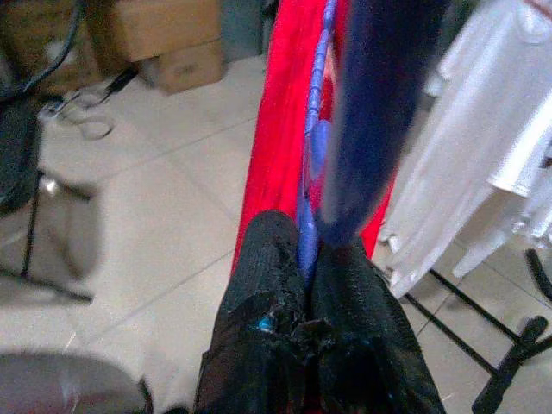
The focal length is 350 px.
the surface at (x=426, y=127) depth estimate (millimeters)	863
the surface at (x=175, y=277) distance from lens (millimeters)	986
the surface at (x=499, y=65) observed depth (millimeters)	639
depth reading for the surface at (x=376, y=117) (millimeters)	61
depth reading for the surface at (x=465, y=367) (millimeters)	878
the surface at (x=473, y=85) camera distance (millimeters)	701
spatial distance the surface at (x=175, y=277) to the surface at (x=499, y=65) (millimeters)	905
